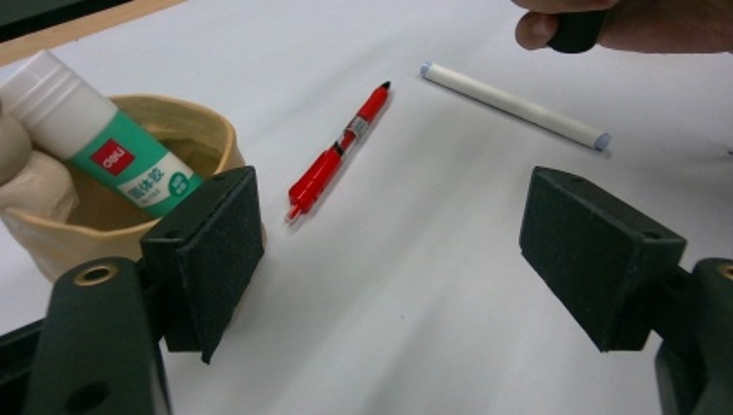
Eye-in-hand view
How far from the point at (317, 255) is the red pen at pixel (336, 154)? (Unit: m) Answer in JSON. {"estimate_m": 0.067}
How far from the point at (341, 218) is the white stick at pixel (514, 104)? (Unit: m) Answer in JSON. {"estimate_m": 0.156}
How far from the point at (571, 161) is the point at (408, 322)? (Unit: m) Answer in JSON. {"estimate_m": 0.158}
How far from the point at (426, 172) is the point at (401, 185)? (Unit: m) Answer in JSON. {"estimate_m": 0.020}
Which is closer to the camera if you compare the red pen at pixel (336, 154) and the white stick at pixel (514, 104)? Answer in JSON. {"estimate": "red pen"}
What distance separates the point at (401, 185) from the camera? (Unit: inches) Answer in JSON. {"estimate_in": 8.9}
